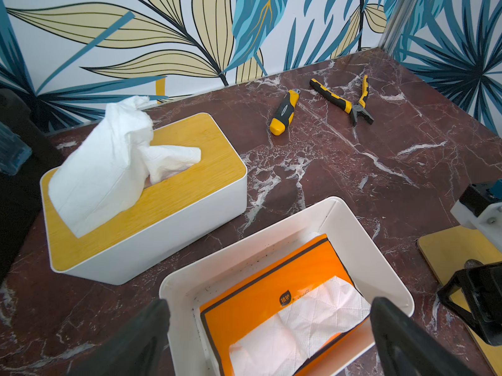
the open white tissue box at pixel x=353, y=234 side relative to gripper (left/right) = right
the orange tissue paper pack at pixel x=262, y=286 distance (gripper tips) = 12.4 cm
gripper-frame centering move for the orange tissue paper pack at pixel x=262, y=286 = 0.7 cm to the left and 9.0 cm down
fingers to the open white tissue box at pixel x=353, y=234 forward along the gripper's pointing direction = 13.9 cm
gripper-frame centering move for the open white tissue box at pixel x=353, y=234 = 10.1 cm to the right and 7.3 cm down
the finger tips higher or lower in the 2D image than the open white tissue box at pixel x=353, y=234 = lower
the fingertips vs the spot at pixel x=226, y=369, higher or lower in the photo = higher
